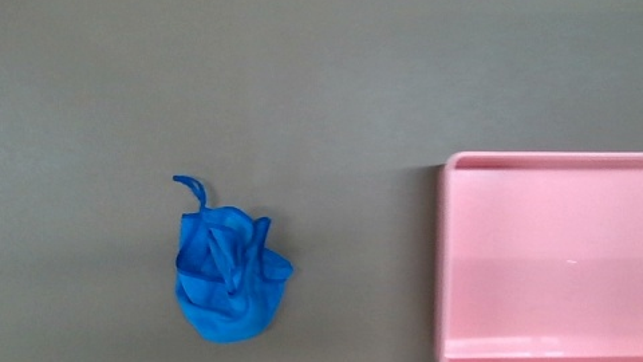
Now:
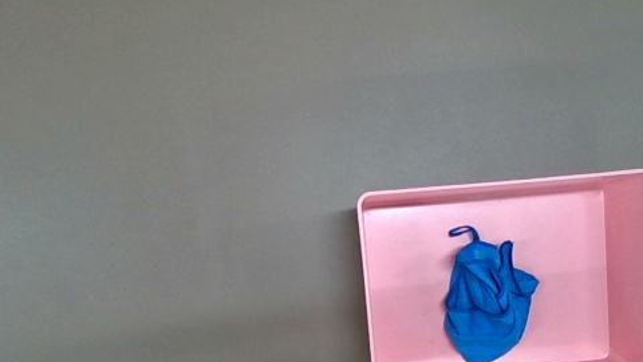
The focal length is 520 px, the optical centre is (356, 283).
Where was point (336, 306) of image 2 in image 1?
[401, 273]
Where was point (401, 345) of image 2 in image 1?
[472, 321]
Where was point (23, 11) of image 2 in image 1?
out of view
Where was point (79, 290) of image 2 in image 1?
[121, 231]
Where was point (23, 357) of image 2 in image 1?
[57, 298]
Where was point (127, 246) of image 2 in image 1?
[176, 186]
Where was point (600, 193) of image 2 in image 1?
out of view
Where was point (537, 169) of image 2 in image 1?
out of view
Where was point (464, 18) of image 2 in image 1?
out of view
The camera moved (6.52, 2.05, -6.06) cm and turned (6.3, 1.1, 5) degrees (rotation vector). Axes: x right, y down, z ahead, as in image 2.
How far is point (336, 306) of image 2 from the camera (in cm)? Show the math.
In image 1: (401, 273)
Lens distortion: small
With the camera's turn undone = (401, 273) rotated by (-6.3, -1.1, -5) degrees = (393, 327)
Disparity in x = 393 - 336 = 57 px
Pixels from centre = 393 - 356 = 37 px
Depth = (focal length * move right - pixels from centre * move ahead) / disparity = (520 * 6.52 - 37 * (-6.06)) / 57 = (3390.4 - (-224.22)) / 57 = 3614.62 / 57 = 63.4 cm
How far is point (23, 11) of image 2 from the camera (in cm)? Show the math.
In image 1: out of view, so can't triangulate
Depth ~ 58.5 cm
